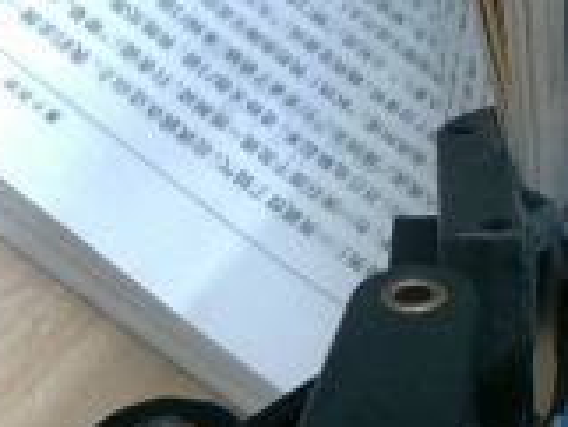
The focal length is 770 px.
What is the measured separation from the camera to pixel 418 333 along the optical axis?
2.81 inches

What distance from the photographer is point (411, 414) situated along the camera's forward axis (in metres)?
0.062

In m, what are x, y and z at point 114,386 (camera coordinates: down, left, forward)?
(0.034, 0.031, 0.162)

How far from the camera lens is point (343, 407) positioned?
64 mm

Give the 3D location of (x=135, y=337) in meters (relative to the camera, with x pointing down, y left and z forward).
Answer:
(0.025, 0.028, 0.166)

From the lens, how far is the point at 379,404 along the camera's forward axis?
2.50 inches

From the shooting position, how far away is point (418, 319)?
7.3 centimetres

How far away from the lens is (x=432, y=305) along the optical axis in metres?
0.075

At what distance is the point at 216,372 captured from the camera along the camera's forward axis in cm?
16.1

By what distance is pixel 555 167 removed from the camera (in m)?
0.092

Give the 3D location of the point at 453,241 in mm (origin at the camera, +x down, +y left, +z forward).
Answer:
(3, -18, 82)

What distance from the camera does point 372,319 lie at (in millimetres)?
75
